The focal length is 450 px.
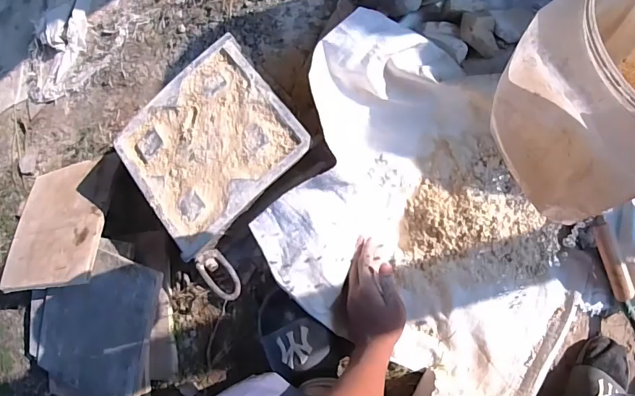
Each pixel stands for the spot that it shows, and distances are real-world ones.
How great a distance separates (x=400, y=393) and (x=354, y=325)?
126 millimetres

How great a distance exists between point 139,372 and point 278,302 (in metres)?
0.27

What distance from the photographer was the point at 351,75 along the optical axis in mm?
637

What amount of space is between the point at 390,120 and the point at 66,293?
0.62m

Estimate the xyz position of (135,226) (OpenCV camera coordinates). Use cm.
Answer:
(-34.0, 3.8, 77.7)

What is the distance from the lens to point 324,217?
58.8 centimetres

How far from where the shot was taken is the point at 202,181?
60.0 cm

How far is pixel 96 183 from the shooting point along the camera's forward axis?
2.452ft

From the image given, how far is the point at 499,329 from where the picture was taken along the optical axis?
596 millimetres

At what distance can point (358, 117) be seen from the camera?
2.179ft

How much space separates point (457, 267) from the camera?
632 mm

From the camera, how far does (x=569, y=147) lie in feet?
0.69

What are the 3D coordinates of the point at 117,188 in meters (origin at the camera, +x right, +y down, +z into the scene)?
(-0.364, -0.032, 0.751)

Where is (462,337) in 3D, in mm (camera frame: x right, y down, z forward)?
(209, 202, 605)

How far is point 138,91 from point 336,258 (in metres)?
0.52

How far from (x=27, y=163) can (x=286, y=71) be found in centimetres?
61.1

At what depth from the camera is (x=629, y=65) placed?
256mm
